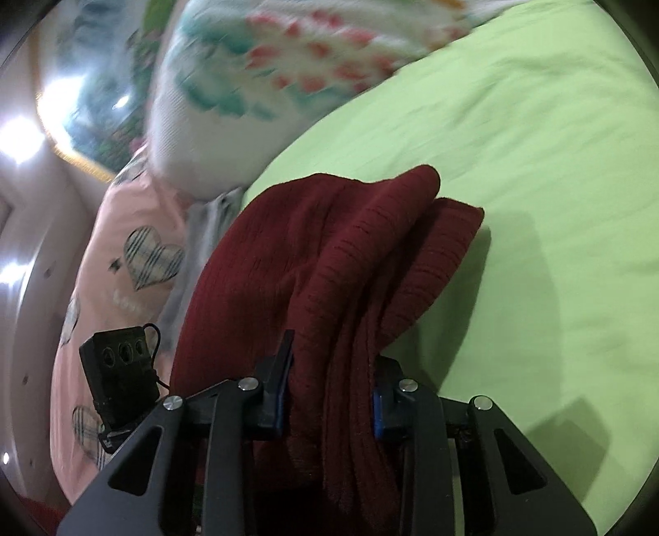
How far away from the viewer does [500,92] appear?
5.49 inches

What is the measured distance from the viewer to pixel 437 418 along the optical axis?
0.202ft

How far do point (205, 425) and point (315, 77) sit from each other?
1.457 feet

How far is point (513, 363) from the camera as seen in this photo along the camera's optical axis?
102 mm

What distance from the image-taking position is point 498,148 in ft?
0.47

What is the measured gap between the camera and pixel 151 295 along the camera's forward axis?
638mm

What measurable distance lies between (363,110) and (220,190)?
507mm

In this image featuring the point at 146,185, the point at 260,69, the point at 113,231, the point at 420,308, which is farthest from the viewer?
the point at 146,185

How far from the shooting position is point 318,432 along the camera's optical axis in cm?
8.1

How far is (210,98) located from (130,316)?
617 mm

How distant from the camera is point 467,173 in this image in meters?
0.17

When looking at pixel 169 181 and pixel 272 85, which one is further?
pixel 169 181

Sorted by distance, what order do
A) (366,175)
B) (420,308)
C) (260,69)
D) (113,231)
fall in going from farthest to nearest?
(113,231)
(260,69)
(366,175)
(420,308)

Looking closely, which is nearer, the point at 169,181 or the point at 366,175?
the point at 366,175

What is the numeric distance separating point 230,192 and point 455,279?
61.8 centimetres

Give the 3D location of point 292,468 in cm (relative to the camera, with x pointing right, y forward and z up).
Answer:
(-1.5, 8.0, -8.3)

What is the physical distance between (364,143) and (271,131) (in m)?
0.26

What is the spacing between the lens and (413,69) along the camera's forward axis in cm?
25.0

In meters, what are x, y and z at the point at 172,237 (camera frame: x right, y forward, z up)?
(-0.518, 0.714, 0.103)

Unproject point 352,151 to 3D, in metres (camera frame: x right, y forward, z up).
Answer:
(0.029, 0.302, 0.151)

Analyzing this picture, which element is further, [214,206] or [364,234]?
[214,206]

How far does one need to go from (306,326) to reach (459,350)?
0.10 meters

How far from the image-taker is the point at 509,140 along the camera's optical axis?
0.447 feet
